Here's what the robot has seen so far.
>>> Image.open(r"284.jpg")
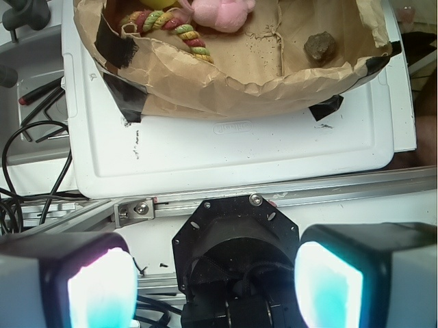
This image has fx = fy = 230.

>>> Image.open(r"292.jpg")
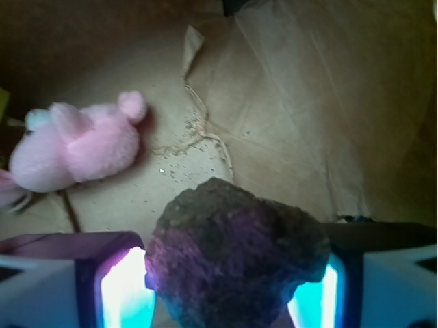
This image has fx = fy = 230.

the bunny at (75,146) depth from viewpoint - 4 inches
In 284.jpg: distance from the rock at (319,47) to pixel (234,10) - 4 inches
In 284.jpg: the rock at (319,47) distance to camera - 10 inches
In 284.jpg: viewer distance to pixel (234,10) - 10 inches
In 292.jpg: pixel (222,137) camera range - 6 inches
